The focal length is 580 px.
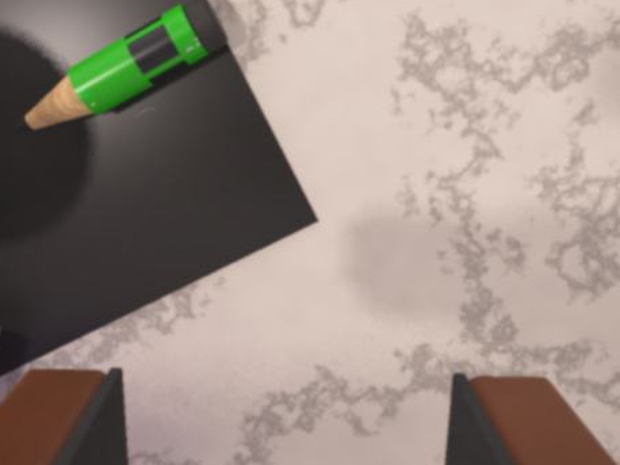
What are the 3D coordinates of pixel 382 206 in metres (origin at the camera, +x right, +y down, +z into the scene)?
(0.028, -0.010, 0.231)

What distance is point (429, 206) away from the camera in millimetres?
232

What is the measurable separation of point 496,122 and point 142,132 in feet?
0.44

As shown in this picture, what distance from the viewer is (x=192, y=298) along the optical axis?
0.783 feet

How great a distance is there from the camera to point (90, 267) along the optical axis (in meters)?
0.23

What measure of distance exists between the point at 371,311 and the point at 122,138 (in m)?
0.12

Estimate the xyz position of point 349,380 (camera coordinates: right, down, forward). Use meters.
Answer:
(0.017, 0.062, 0.252)

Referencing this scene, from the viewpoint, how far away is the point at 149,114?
21.6 centimetres

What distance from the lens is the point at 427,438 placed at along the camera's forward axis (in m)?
0.26

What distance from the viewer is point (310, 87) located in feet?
0.71

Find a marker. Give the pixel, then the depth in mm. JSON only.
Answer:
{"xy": [131, 64], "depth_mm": 193}

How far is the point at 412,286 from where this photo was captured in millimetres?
241

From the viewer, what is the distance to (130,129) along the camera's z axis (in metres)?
0.22
